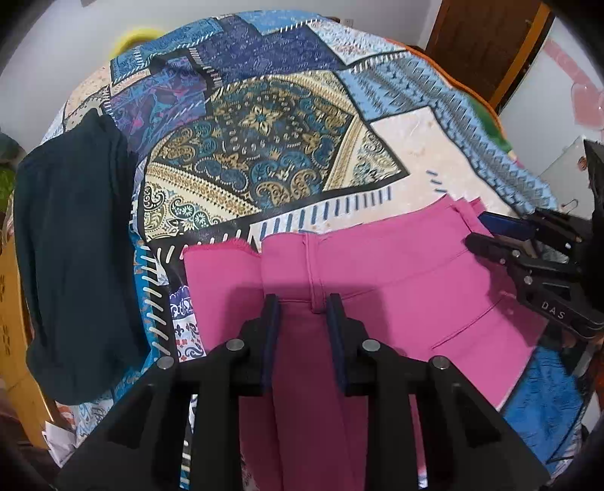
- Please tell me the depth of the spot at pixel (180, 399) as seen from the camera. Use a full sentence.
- Seen from the camera, the spot at pixel (180, 399) lies at a depth of 5.7 centimetres.
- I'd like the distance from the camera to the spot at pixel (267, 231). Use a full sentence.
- The photo places the spot at pixel (267, 231) at a depth of 16.9 centimetres.
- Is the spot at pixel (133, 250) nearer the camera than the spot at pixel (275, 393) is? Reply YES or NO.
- NO
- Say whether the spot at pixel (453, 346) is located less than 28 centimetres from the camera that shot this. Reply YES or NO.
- YES
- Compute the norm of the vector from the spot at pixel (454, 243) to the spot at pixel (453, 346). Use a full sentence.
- In the real scene, the spot at pixel (454, 243) and the spot at pixel (453, 346) are separated by 7.9 centimetres, point to point.
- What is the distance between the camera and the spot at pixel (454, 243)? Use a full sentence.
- Seen from the camera, the spot at pixel (454, 243) lies at a depth of 15.3 centimetres.
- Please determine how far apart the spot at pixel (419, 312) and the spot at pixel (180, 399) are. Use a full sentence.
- The direct distance between the spot at pixel (419, 312) and the spot at pixel (180, 399) works out to 13.5 centimetres.
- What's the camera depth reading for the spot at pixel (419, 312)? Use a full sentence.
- The camera sees the spot at pixel (419, 312) at a depth of 12.8 centimetres.
